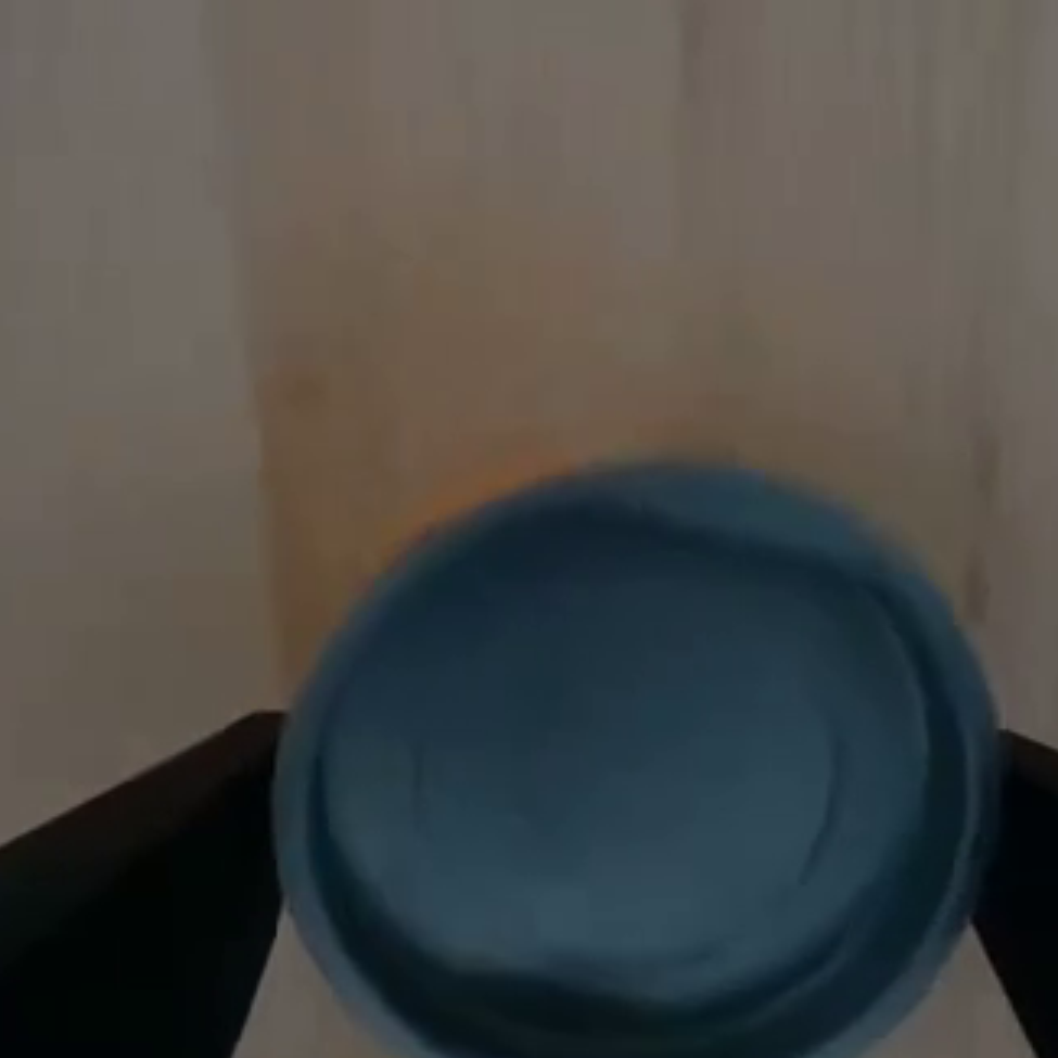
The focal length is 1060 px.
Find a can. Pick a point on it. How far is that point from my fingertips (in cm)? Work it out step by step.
Where the fingertips would meet: pixel (641, 782), depth ≈ 11.0 cm
Can: pixel (633, 792), depth ≈ 9.5 cm
Ahead = object depth - fingertip depth = 9.5 - 11.0 = -1.5 cm
Right of the fingertips ≈ -0.2 cm
Down from the fingertips ≈ -0.2 cm
Straight-line distance = sqrt(ahead^2 + right^2 + down^2) = sqrt((-1.5)^2 + (-0.2)^2 + (-0.2)^2) = 1.5 cm
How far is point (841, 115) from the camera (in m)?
0.111
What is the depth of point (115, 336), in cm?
11.1
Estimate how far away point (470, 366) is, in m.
0.115
